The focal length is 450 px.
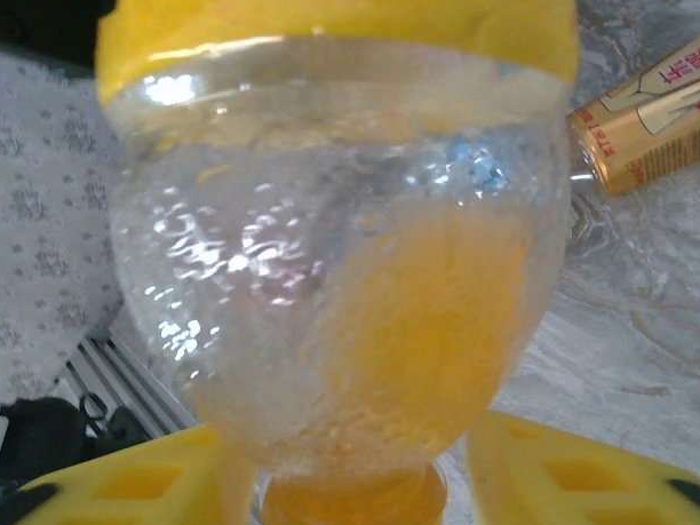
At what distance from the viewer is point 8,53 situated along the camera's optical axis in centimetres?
8.9

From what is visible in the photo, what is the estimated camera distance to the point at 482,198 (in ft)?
0.198

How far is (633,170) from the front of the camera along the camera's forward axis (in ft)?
0.912

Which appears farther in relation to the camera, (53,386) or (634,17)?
(53,386)

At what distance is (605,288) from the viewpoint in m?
0.289

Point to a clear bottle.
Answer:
(333, 287)

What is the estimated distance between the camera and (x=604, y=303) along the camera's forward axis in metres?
0.286

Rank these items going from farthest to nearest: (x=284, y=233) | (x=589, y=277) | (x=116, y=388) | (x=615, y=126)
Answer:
(x=116, y=388) > (x=589, y=277) > (x=615, y=126) > (x=284, y=233)

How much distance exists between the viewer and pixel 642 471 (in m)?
0.064

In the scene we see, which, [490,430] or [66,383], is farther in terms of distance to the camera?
[66,383]

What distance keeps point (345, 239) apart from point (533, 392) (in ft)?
0.899

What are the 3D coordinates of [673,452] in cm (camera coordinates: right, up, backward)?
(17.2, -10.1, -23.2)

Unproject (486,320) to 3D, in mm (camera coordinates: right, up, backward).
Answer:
(19, -8, -61)

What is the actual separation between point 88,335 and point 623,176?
742 mm

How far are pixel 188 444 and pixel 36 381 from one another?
0.750m

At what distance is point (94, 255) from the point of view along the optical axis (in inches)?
26.80

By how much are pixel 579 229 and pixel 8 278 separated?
0.701 metres

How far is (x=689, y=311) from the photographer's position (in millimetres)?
257
